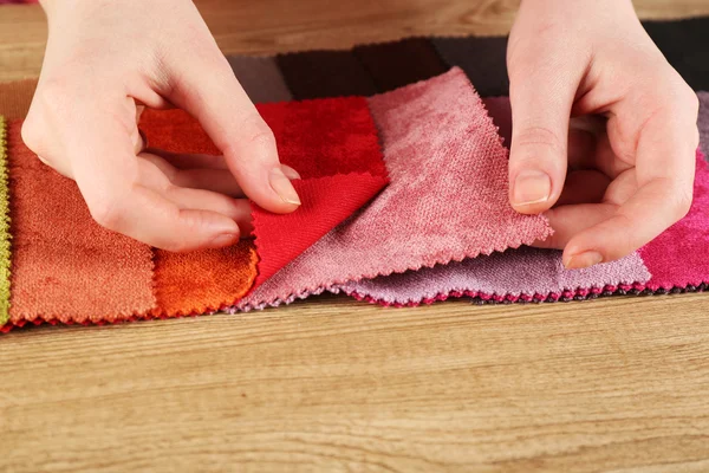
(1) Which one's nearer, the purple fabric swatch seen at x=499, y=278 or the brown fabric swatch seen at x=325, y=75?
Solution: The purple fabric swatch
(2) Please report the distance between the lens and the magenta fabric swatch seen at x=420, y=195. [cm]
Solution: 35.6 cm
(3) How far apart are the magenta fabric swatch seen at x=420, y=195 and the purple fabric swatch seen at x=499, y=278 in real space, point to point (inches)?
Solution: 1.5 in
